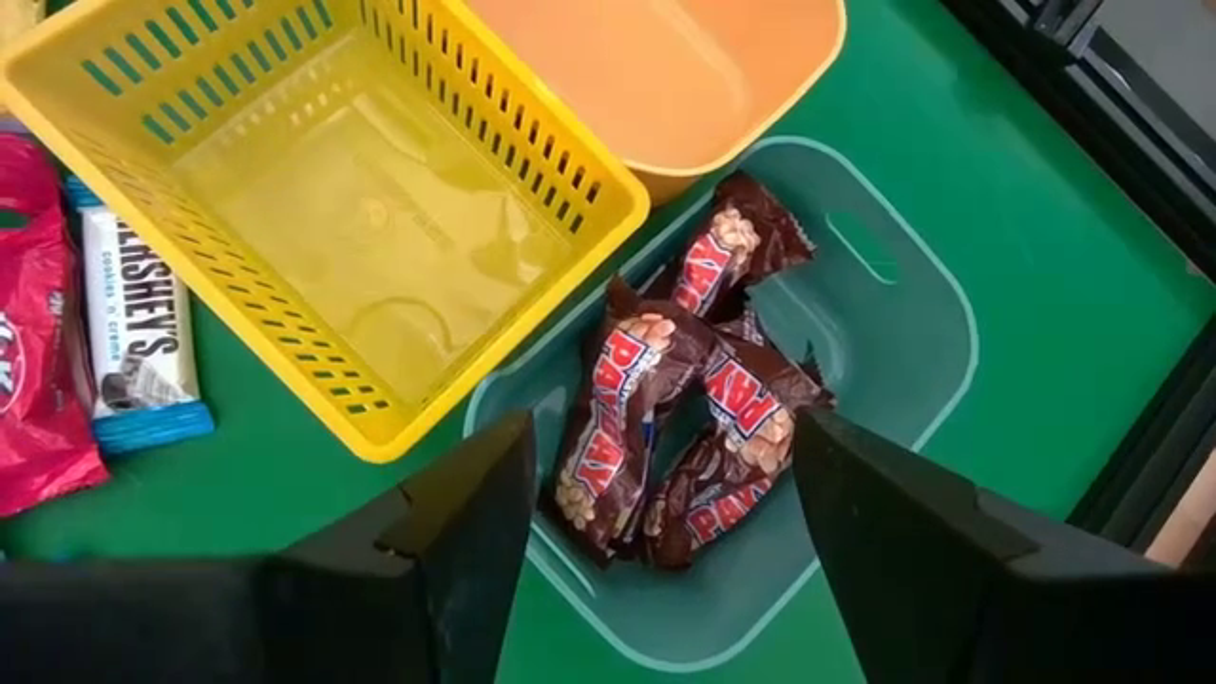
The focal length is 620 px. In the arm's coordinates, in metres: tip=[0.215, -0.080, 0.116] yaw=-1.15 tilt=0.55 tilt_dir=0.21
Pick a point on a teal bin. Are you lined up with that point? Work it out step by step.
Teal bin: at (893, 325)
Where the gripper would land: (601, 450)
Gap right in the picture ≈ 0.108 m
Gap up in the picture ≈ 0.045 m
Picture right, in the arm's axes = (cos(yaw), sin(yaw)) = (cos(-1.15), sin(-1.15)) = (0.408, -0.913)
Picture up, in the arm's axes = (-sin(yaw), cos(yaw)) = (0.913, 0.408)
Move = gap right × picture right + gap up × picture up = 0.108 × (0.408, -0.913) + 0.045 × (0.913, 0.408) = (0.085, -0.080) m
Goal = tip + move = (0.215, -0.080) + (0.085, -0.080) = (0.300, -0.160) m
Distance to move = √(0.085² + (-0.080)²) = 0.117 m
Lined up (within 0.02 m)? 0.117 ≥ 0.02, so no
